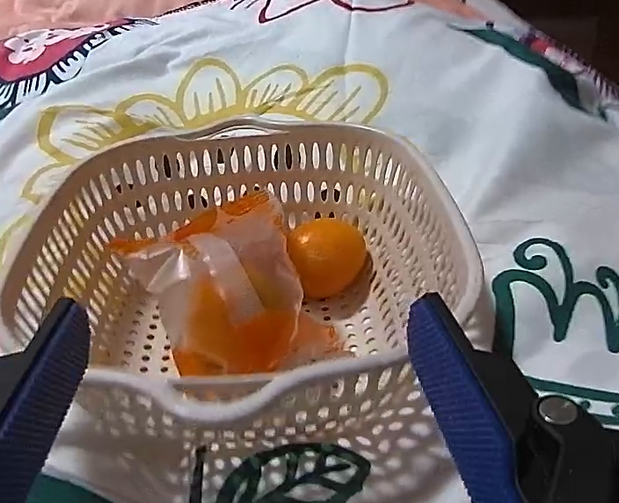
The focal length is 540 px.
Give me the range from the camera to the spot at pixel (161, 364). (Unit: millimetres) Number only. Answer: 229
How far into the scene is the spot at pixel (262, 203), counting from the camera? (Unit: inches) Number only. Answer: 9.5
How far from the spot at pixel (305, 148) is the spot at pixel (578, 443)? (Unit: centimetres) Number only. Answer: 21.7
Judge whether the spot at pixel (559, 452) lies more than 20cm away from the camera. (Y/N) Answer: N
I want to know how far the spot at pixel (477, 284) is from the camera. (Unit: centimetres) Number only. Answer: 16.3
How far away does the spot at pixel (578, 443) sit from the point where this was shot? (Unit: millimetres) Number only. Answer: 72
